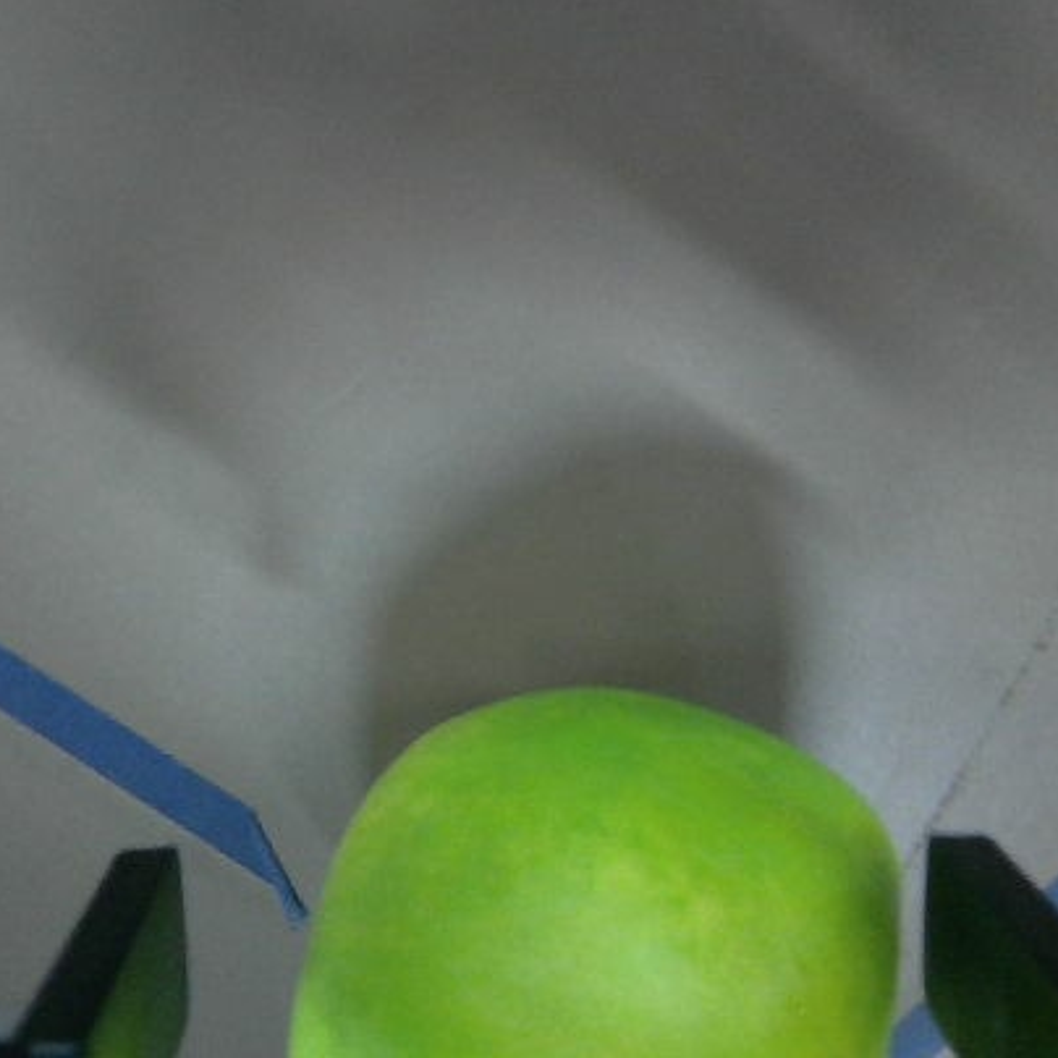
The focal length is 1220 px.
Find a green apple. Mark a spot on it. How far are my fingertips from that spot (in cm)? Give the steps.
Where the fingertips would meet: pixel (545, 868), depth ≈ 16.0 cm
Green apple: pixel (587, 873), depth ≈ 15.1 cm
Ahead = object depth - fingertip depth = 15.1 - 16.0 = -0.9 cm
Right of the fingertips ≈ 0.5 cm
Down from the fingertips ≈ -0.3 cm
Total distance = √(ahead² + right² + down²) = √((-0.9)² + 0.5² + (-0.3)²) = 1.1 cm
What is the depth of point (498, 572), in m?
0.186
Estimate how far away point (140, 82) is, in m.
0.166
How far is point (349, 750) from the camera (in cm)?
19.6
